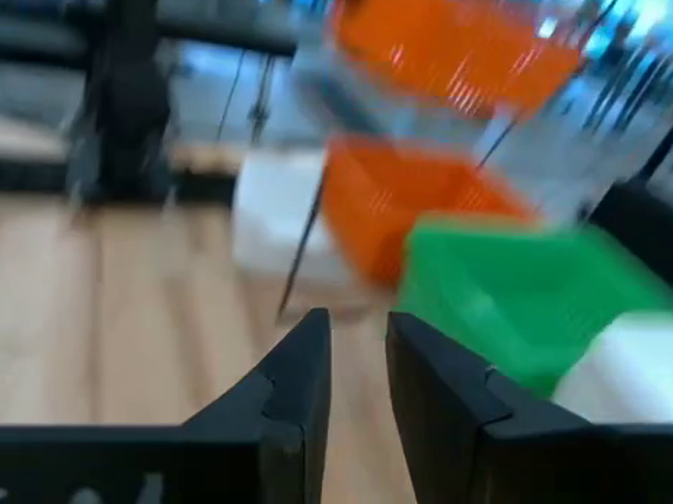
Query: On the screen, which way vertically is the orange basket at pixel x=398, y=181 from the green basket at pixel x=520, y=292? Up or down?
Result: up
Query: Left or right: which way does the orange basket at pixel x=398, y=181 travel to reach the green basket at pixel x=520, y=292 in this shot?
Result: right
